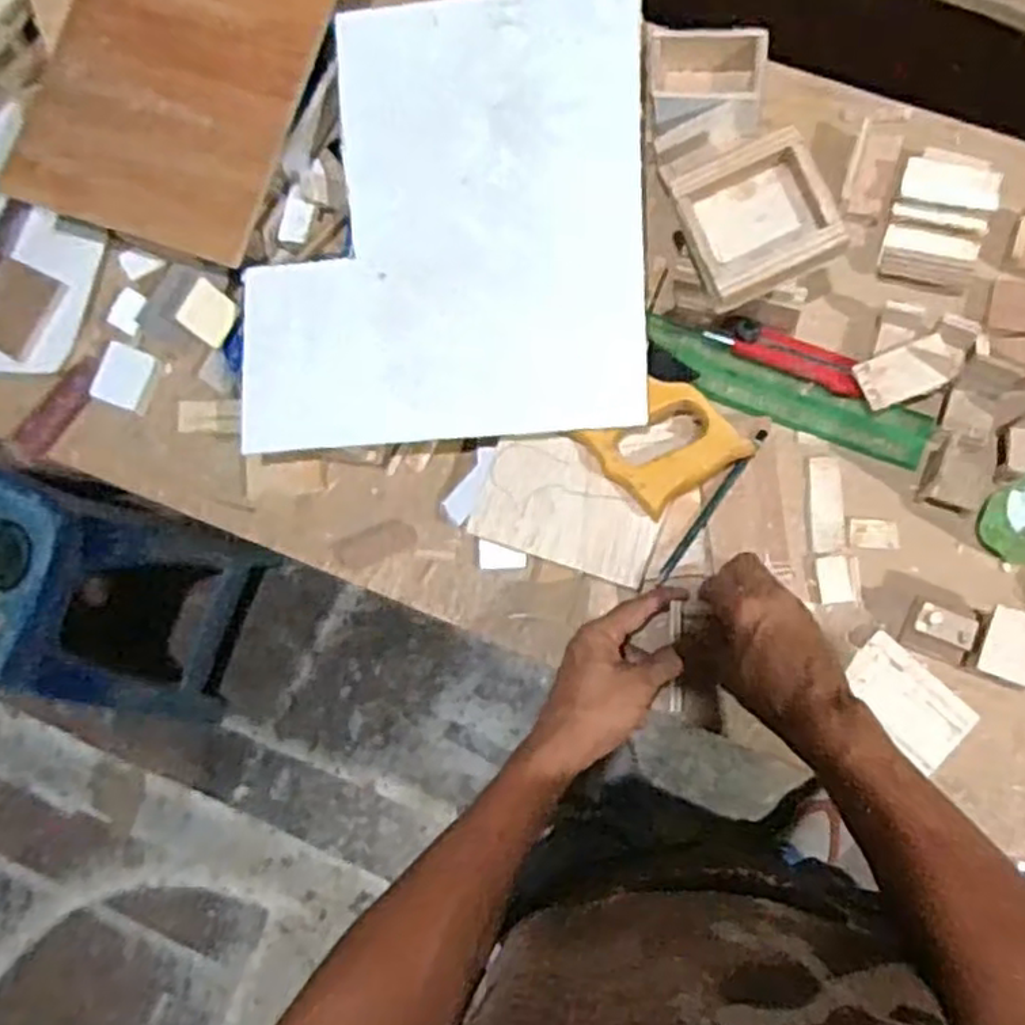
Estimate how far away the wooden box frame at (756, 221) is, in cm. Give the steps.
Edges: (687, 255), (828, 188)
Real size ≈ 10.9 cm
Size in the image = √((828 − 687)² + (255 − 188)²) = 156 px
Focal length ≈ 840 px
Distance from the camera = focal length × real size / size in the image = 840 × 10.9 / 156 = 58.7 cm
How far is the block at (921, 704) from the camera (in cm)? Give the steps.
Edges: (856, 650), (957, 750)
Real size ≈ 10.7 cm
Size in the image = √((957 − 856)² + (750 − 650)²) = 142 px
Distance from the camera = focal length × real size / size in the image = 840 × 10.7 / 142 = 63.3 cm
